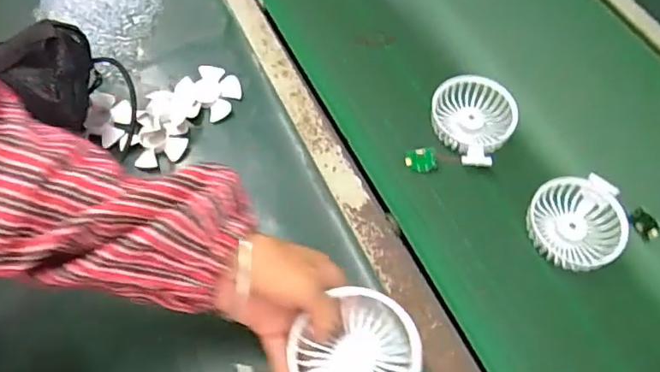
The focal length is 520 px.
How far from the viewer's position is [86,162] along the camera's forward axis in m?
0.33

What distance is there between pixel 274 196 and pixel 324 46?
9.02 inches

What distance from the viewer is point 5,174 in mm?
303

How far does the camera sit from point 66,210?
31.8 centimetres

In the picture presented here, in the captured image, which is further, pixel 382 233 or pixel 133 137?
pixel 133 137

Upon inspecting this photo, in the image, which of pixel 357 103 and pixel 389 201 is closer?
pixel 389 201

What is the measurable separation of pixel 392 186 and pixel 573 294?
0.20 meters

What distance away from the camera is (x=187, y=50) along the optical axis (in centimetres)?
61.5

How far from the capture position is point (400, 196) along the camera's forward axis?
54.4 centimetres

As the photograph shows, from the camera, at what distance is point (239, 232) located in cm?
34.2

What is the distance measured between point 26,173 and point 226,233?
123 millimetres

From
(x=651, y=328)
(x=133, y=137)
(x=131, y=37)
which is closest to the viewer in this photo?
(x=651, y=328)

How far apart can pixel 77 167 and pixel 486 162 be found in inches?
14.75

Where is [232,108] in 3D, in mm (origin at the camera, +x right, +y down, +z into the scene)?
(-108, -87, 577)

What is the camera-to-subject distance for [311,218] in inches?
20.36

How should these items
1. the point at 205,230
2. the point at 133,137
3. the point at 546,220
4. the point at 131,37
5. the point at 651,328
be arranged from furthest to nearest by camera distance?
the point at 131,37 > the point at 133,137 > the point at 546,220 > the point at 651,328 > the point at 205,230

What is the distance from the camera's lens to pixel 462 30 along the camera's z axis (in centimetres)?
68.9

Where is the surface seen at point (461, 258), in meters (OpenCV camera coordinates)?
(0.130, 0.072, 0.511)

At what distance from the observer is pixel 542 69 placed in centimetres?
67.0

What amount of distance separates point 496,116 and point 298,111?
0.21m

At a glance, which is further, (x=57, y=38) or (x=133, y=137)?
(x=133, y=137)

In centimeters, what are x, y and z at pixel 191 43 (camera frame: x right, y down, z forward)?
(-16.6, -17.1, 62.1)

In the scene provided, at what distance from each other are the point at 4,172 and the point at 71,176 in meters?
0.04
